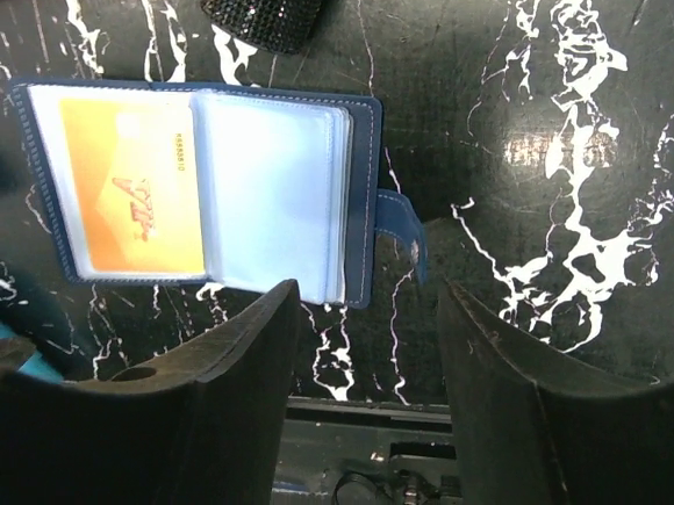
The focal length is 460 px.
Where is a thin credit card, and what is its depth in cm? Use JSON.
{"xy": [133, 159], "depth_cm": 20.5}
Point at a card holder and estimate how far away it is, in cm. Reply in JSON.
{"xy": [187, 182], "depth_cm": 20.9}
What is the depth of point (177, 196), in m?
0.214
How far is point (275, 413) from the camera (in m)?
0.110
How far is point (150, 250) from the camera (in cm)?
22.5
